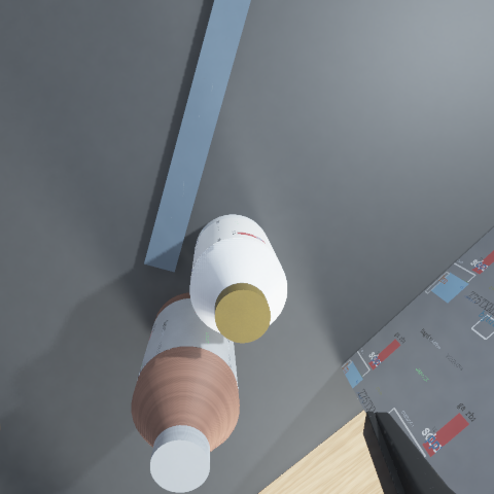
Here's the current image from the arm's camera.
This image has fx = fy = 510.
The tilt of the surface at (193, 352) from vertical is 0 deg.
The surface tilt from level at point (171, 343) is 90 deg.
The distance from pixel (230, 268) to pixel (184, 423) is 3.5in.
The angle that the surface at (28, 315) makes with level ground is 0 deg.
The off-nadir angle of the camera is 14 deg.
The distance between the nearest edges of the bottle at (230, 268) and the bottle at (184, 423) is 0.5in.
